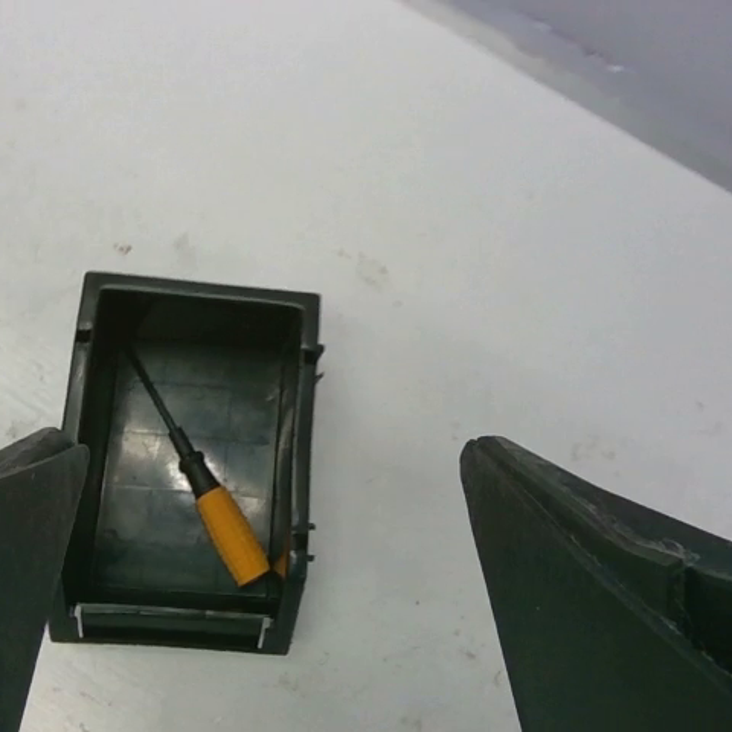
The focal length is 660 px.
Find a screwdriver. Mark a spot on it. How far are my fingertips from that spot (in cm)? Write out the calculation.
Where the fingertips would meet: pixel (268, 446), depth ≈ 14.9 cm
Screwdriver: pixel (231, 532), depth ≈ 35.4 cm
Forward = object depth − fingertip depth = 35.4 − 14.9 = 20.5 cm
Right of the fingertips ≈ -2.4 cm
Down from the fingertips ≈ 7.1 cm
Distance = √(forward² + right² + down²) = √(20.5² + (-2.4)² + 7.1²) = 21.8 cm
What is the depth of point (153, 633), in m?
0.330
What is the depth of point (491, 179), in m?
0.462
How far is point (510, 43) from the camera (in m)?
0.497
